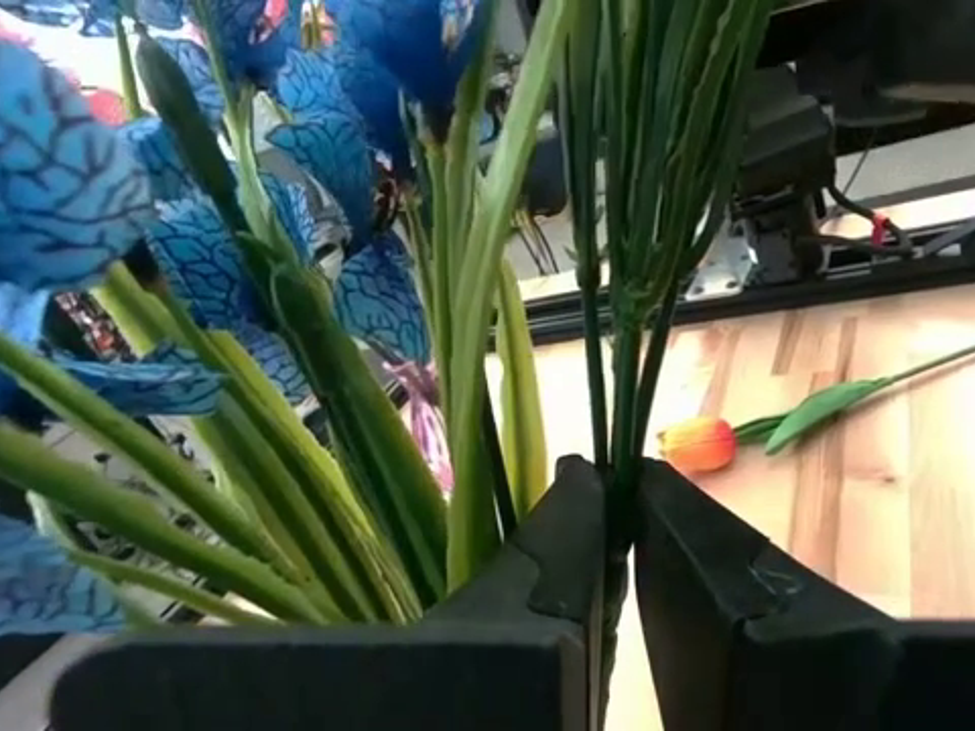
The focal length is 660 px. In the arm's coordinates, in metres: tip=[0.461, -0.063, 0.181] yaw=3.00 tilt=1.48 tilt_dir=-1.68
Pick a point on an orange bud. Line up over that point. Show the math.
Orange bud: at (699, 443)
Where the gripper would land: (619, 486)
Offset right in the picture ≈ 0.024 m
Offset up in the picture ≈ 0.242 m
Picture right, in the arm's axes = (cos(yaw), sin(yaw)) = (cos(3.00), sin(3.00)) = (-0.990, 0.141)
Picture up, in the arm's axes = (-sin(yaw), cos(yaw)) = (-0.141, -0.990)
Move = offset right × picture right + offset up × picture up = 0.024 × (-0.990, 0.141) + 0.242 × (-0.141, -0.990) = (-0.058, -0.236) m
Target = tip + move = (0.461, -0.063) + (-0.058, -0.236) = (0.403, -0.299) m
Length of the move = √((-0.058)² + (-0.236)²) = 0.243 m
Already lined up (within 0.02 m)? 0.243 ≥ 0.02, so no
